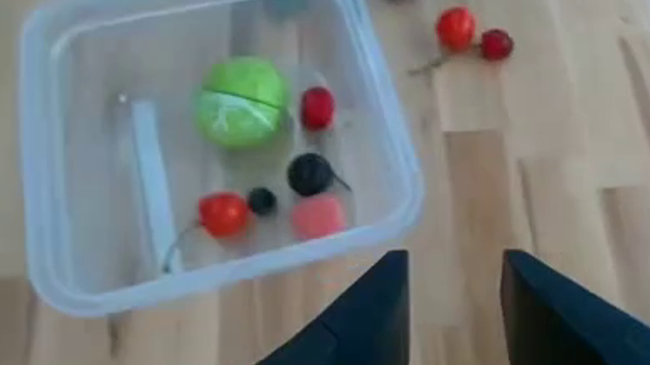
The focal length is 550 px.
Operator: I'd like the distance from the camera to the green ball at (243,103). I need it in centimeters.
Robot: 29.9 cm
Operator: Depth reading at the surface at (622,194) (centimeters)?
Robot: 31.1 cm
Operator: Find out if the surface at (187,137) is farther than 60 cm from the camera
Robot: no
